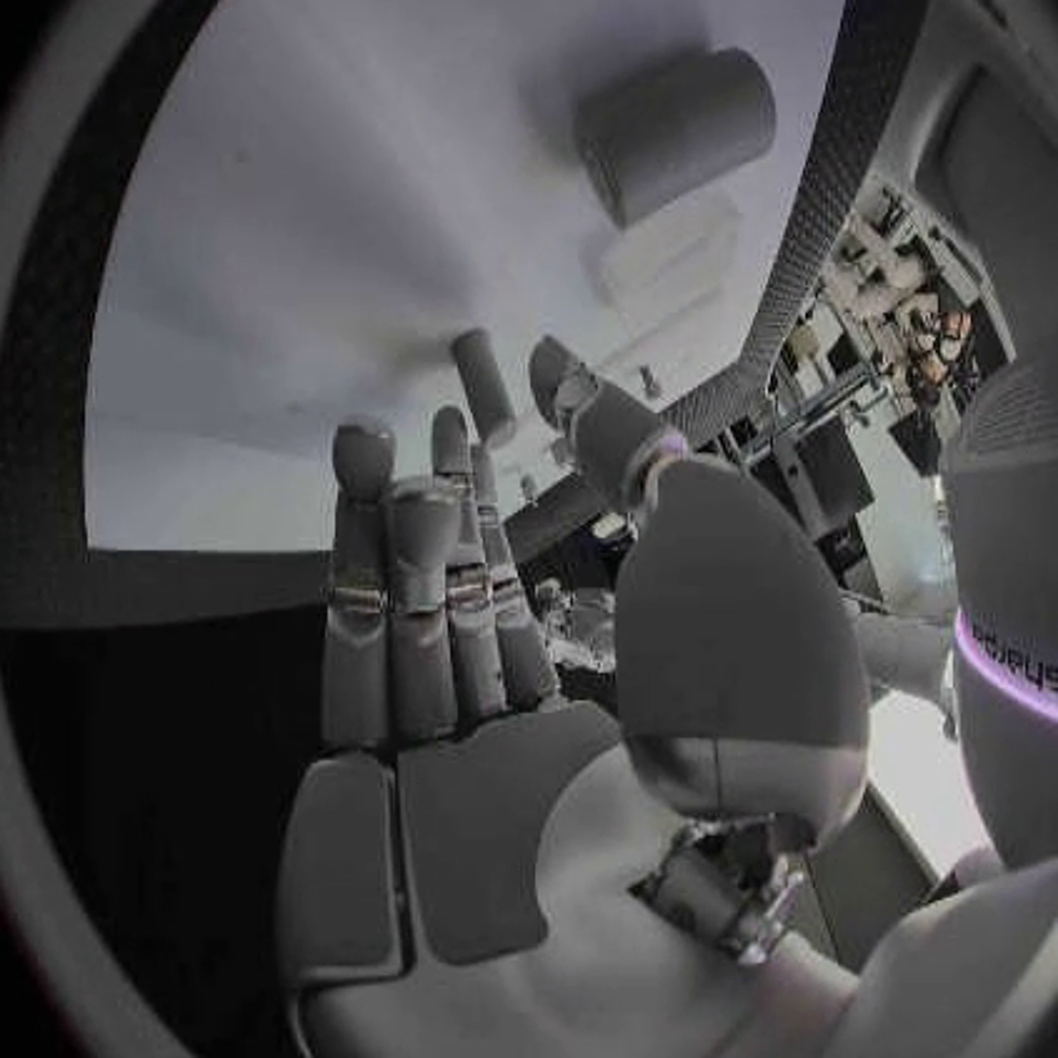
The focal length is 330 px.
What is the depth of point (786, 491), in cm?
107.9
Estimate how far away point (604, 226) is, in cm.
12.2
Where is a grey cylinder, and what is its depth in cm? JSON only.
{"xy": [491, 411], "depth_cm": 11.8}
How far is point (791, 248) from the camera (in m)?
0.195
